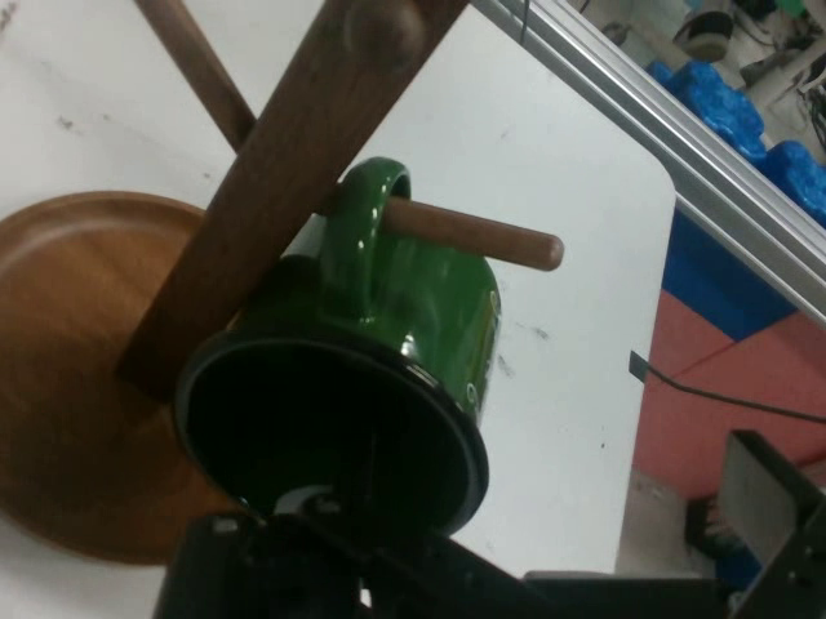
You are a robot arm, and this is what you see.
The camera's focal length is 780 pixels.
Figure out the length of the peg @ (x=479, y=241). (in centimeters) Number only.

4.7

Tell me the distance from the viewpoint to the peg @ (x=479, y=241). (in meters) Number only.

0.198

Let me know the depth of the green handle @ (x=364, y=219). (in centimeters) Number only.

19.7

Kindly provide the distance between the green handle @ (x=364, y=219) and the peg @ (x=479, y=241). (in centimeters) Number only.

3.0

